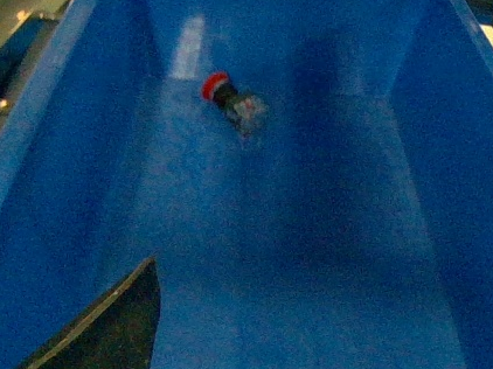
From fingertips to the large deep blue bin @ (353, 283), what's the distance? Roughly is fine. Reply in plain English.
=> approx 343 mm
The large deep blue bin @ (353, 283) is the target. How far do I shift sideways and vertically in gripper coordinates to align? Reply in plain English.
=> The gripper should go 33 mm right and 234 mm down.
